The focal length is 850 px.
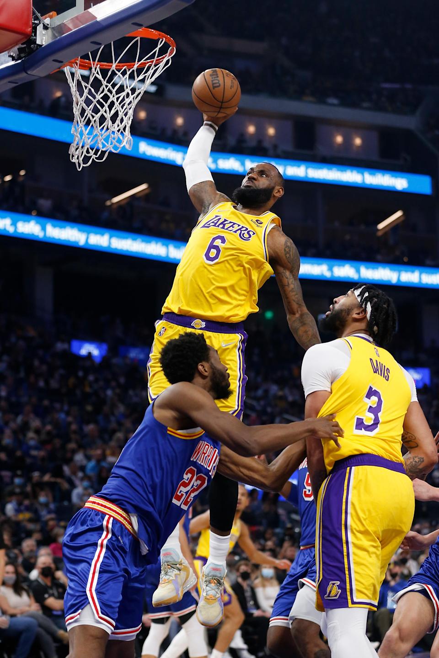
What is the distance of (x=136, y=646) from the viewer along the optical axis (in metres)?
10.2

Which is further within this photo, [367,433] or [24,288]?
[24,288]

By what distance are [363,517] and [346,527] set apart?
10cm

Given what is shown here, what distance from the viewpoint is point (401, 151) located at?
33.6 m

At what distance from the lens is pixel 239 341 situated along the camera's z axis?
5477 millimetres

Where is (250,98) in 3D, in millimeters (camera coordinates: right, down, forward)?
(1115, -8314, 30812)

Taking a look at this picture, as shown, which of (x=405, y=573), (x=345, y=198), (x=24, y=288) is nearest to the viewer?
(x=405, y=573)

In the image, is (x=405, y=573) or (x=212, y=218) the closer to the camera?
(x=212, y=218)

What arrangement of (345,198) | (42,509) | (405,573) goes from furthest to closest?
(345,198) > (42,509) > (405,573)

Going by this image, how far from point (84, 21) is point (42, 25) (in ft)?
1.45

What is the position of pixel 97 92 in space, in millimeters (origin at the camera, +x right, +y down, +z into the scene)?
(-973, -1879, 6789)

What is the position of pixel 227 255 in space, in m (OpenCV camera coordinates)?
(0.05, -0.47, 5.45)

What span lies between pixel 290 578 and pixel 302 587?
1.07 feet

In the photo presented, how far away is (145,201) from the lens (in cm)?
3033

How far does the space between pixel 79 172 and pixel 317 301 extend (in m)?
10.1

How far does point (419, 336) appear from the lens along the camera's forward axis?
32.9 meters

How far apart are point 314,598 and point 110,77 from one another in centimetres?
472

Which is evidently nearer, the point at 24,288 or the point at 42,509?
the point at 42,509

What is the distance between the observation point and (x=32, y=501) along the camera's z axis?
14875mm

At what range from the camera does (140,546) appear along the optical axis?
4344 millimetres

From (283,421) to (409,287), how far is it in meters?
8.16

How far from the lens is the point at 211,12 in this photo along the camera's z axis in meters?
34.4

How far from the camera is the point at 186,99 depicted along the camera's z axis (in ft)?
98.1
